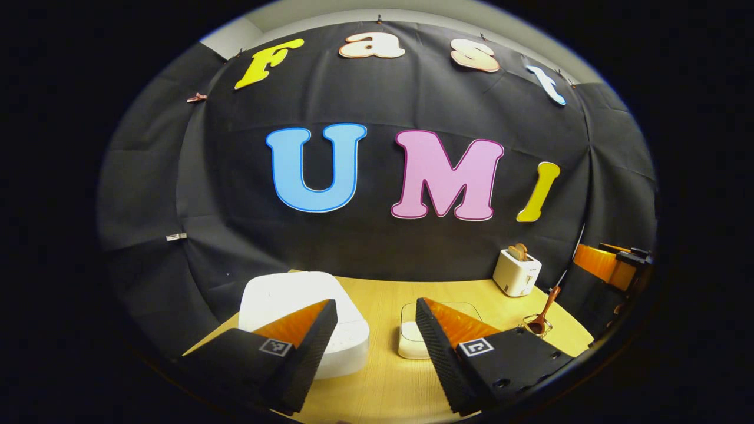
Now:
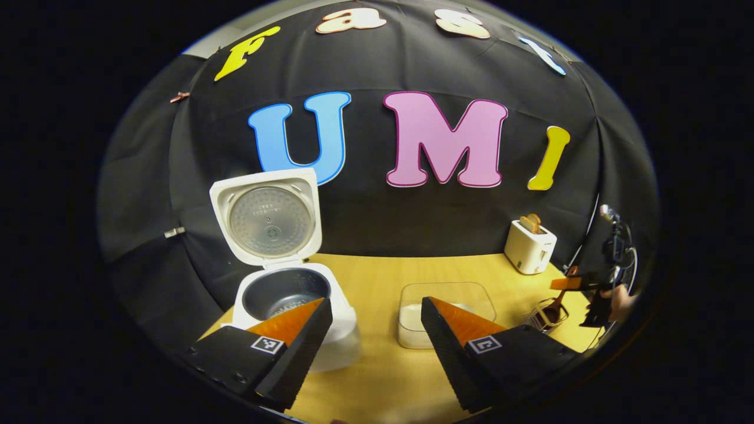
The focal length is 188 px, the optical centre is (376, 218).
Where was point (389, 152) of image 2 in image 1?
[395, 185]
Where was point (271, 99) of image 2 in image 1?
[291, 121]
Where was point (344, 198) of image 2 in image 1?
[351, 224]
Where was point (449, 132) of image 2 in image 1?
[450, 171]
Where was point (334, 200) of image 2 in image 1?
[342, 226]
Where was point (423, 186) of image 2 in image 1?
[423, 218]
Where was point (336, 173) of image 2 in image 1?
[346, 201]
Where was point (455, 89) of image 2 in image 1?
[459, 128]
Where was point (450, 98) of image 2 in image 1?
[454, 137]
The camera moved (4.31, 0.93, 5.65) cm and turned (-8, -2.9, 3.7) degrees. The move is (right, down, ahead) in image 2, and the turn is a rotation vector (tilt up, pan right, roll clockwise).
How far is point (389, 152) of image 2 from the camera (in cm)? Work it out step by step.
Match in image 1: (395, 185)
Lens distortion: too large to triangulate
Depth by eye ≈ 48.3 cm
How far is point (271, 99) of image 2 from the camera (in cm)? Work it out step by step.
Match in image 1: (291, 121)
Lens distortion: too large to triangulate
Depth by eye ≈ 39.8 cm
